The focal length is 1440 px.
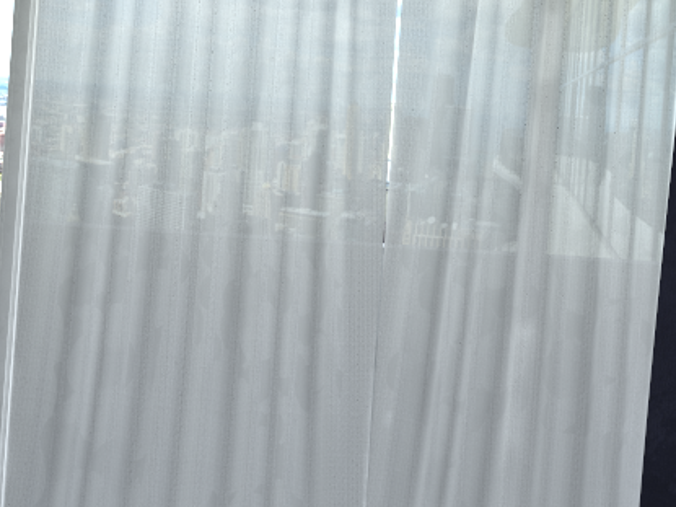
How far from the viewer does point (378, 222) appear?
4524 mm

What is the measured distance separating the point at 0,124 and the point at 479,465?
6.10ft

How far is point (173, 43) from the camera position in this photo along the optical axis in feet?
14.4

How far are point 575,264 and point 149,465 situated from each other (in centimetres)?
149

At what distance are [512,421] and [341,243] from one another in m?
0.80

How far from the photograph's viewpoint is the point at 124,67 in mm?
4442

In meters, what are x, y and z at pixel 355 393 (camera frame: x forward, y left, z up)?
(4.56, -0.06, -0.44)

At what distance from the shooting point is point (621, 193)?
4.63 meters

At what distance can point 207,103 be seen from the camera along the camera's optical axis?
14.6ft

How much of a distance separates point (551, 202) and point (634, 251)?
1.06 feet

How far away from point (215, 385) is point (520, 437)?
99 cm

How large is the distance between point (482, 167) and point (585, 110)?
0.39m

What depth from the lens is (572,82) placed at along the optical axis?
4.61 meters

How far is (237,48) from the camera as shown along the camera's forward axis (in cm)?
448

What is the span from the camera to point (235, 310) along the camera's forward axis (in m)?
4.46

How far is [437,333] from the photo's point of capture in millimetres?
4537

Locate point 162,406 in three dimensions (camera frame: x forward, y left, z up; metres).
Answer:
(4.52, 0.55, -0.48)

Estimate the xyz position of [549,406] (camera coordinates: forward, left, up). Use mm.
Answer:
(4662, -686, -494)
